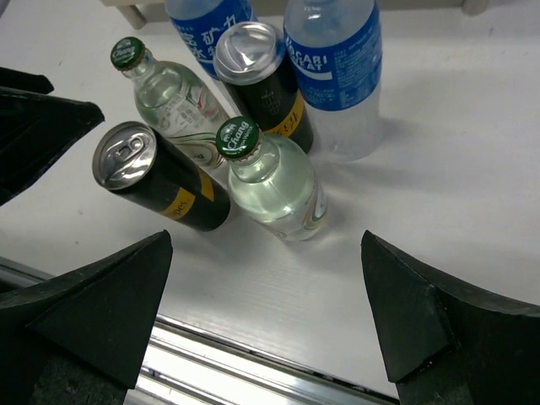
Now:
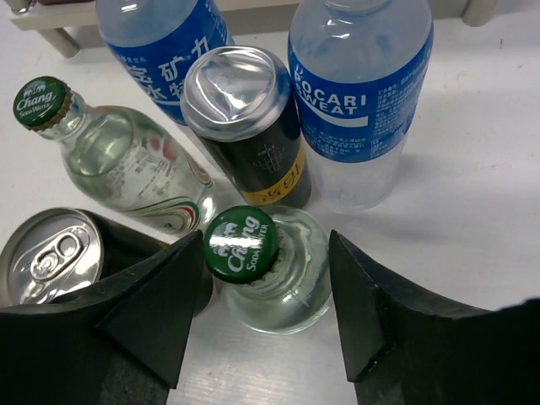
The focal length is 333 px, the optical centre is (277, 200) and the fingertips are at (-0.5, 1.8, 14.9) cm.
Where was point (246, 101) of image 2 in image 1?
[255, 59]
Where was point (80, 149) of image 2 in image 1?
[146, 89]
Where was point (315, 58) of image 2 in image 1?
[296, 31]
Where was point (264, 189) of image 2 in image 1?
[269, 129]
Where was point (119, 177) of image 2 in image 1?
[168, 111]
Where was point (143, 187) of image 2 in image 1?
[184, 121]
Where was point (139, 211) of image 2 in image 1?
[180, 139]
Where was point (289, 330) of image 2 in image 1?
[268, 211]
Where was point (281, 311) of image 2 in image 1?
[261, 193]
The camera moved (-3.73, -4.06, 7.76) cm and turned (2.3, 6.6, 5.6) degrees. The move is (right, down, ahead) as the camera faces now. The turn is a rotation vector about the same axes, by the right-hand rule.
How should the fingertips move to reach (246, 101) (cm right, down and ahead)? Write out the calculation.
Same point in image 1: (255, 59)
Lens distortion: small
Without the rotation = (255, 59) rotated by (-2.3, -6.6, -5.6) degrees = (204, 77)
Shift in x = 204 - 246 = -42 px
Pixels from centre = 204 - 277 = -73 px
Depth = (focal length * move right - pixels from centre * move ahead) / shift = (333 * (-3.73) - (-73) * 7.76) / (-42) = (-1242.09 - (-566.48)) / (-42) = -675.61 / (-42) = 16.1 cm
Right of the camera = (x - centre x) * depth / focal length = (246 - 277) * 16.1 / 333 = -1.5 cm
Down from the camera = (y - centre y) * depth / focal length = (101 - 200) * 16.1 / 333 = -4.8 cm
From the fingertips = (right, down, depth) - fingertips = (-1.5, -4.8, 16.1) - (-0.5, 1.8, 14.9) = (-1.0, -6.6, 1.2) cm
Would the fingertips close on that exact spot? no
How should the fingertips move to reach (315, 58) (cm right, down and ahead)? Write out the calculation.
Same point in image 1: (296, 31)
Lens distortion: small
Without the rotation = (296, 31) rotated by (-2.3, -6.6, -5.6) degrees = (242, 48)
Shift in x = 242 - 315 = -73 px
Pixels from centre = 242 - 277 = -35 px
Depth = (focal length * move right - pixels from centre * move ahead) / shift = (333 * (-3.73) - (-35) * 7.76) / (-73) = (-1242.09 - (-271.6)) / (-73) = -970.49 / (-73) = 13.3 cm
Right of the camera = (x - centre x) * depth / focal length = (315 - 277) * 13.3 / 333 = 1.5 cm
Down from the camera = (y - centre y) * depth / focal length = (58 - 200) * 13.3 / 333 = -5.7 cm
From the fingertips = (right, down, depth) - fingertips = (1.5, -5.7, 13.3) - (-0.5, 1.8, 14.9) = (2.0, -7.5, -1.6) cm
Would the fingertips close on that exact spot? no
